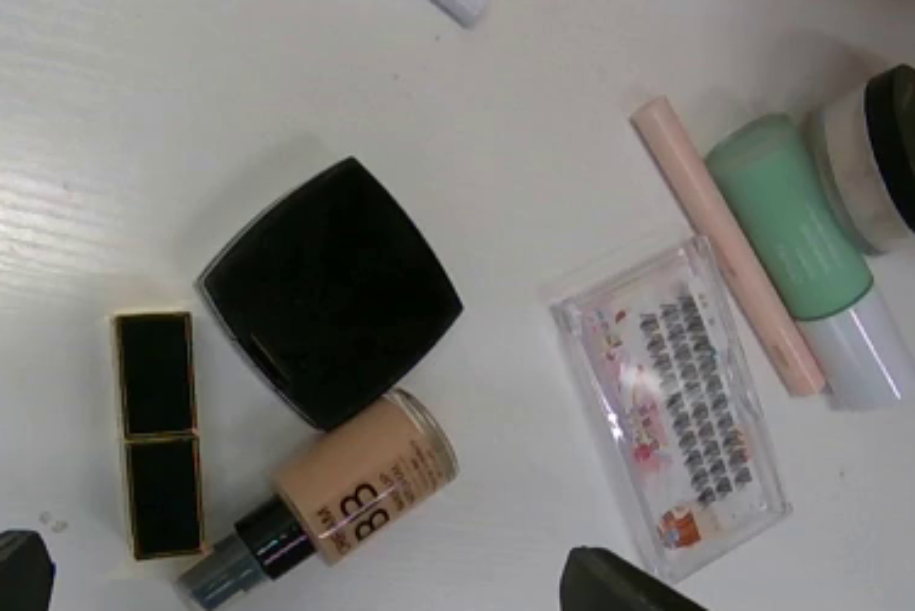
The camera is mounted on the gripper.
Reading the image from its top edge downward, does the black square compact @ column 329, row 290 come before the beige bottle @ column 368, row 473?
yes
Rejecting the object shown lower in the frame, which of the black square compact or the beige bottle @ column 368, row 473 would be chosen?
the black square compact
